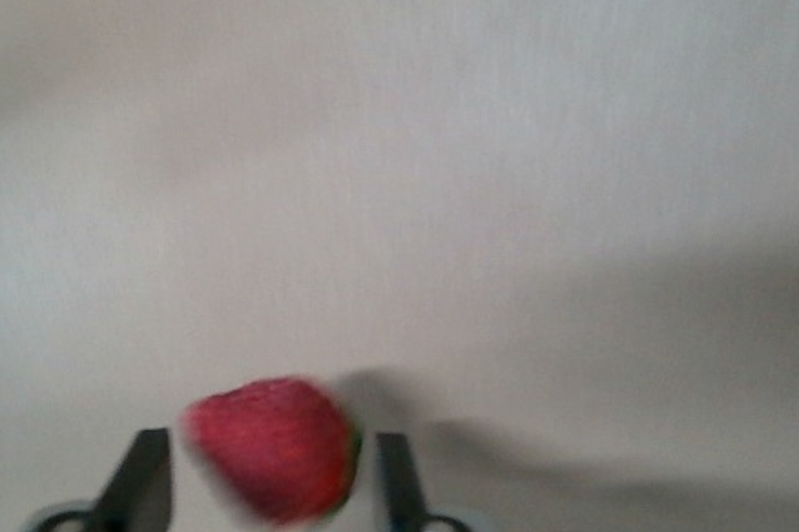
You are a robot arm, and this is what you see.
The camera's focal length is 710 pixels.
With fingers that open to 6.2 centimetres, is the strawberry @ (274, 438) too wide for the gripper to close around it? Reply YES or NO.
NO
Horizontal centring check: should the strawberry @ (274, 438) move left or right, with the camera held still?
right
